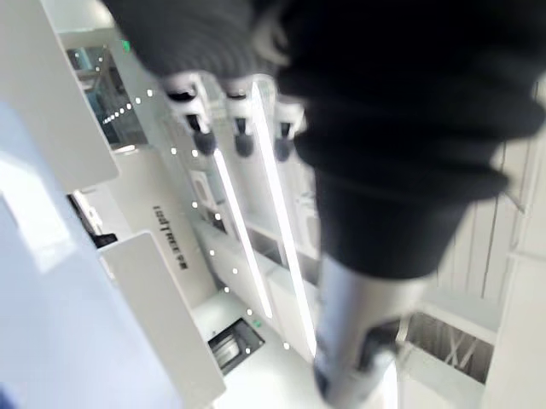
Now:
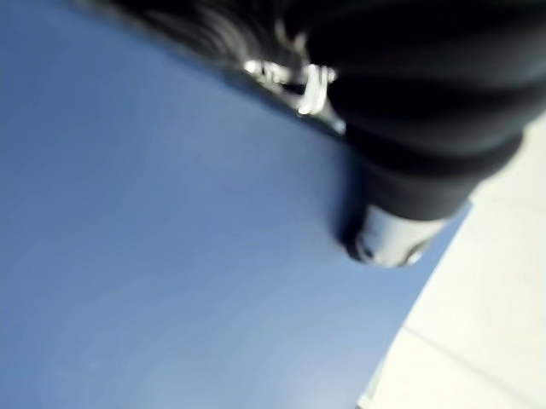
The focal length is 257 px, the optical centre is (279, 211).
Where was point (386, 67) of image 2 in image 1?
on the gripper
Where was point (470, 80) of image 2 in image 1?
on the gripper
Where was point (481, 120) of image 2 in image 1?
on the gripper
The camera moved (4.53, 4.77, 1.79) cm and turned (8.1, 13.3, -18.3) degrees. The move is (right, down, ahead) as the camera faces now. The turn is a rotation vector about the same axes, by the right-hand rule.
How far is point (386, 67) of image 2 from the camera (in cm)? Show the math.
Match in image 1: it moves with the camera, so can't triangulate
Depth by eye ≈ 4.6 cm
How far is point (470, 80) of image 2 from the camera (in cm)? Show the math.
Match in image 1: it moves with the camera, so can't triangulate
Depth by eye ≈ 4.0 cm
